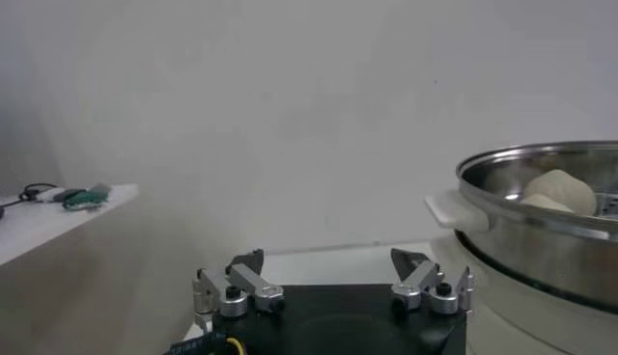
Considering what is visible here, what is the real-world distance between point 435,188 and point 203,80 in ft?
1.661

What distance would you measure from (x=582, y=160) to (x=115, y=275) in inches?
36.14

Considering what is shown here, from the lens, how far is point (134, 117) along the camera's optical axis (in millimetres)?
635

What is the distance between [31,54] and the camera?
61.2 centimetres

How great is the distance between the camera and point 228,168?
2.147ft

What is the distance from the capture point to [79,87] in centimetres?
62.4

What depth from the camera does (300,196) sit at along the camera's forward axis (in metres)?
0.664

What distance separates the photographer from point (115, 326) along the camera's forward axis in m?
0.779

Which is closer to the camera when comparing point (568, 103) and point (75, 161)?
point (568, 103)

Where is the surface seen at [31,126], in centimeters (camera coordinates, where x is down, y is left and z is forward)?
(-11.1, 58.2, 65.1)

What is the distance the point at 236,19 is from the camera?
576 millimetres

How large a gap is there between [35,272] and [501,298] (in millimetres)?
958

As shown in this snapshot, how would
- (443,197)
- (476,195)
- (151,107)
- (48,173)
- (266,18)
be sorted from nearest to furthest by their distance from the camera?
(476,195)
(443,197)
(266,18)
(151,107)
(48,173)

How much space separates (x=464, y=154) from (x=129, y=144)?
679 mm

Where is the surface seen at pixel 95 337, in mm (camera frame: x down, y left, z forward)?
(393, 545, 787)

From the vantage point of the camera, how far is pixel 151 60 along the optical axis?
23.76 inches

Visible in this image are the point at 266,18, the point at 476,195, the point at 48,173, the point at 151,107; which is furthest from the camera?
the point at 48,173

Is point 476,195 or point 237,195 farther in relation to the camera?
point 237,195

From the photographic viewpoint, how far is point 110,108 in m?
0.632

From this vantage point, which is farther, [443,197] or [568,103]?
[568,103]

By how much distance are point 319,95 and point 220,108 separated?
195mm

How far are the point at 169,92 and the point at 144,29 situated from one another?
4.69 inches

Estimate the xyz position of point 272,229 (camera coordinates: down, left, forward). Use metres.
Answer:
(0.105, 0.085, 0.687)
